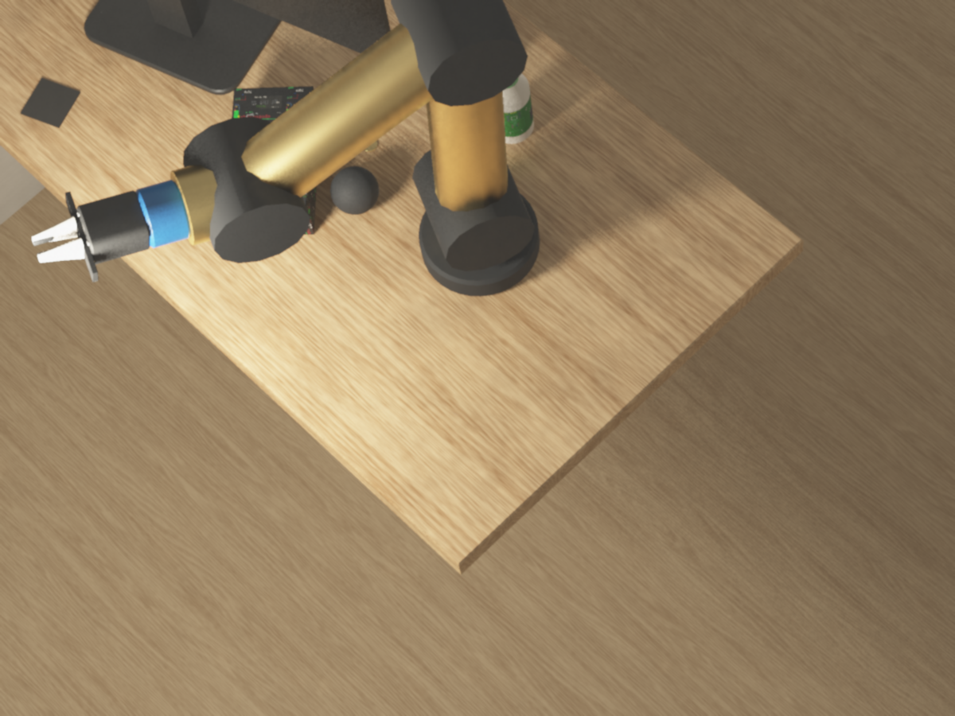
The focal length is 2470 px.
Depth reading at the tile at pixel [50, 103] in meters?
About 2.99 metres.
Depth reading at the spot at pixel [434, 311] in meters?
About 2.83 metres.
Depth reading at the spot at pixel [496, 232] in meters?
About 2.73 metres.
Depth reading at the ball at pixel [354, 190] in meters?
About 2.84 metres.
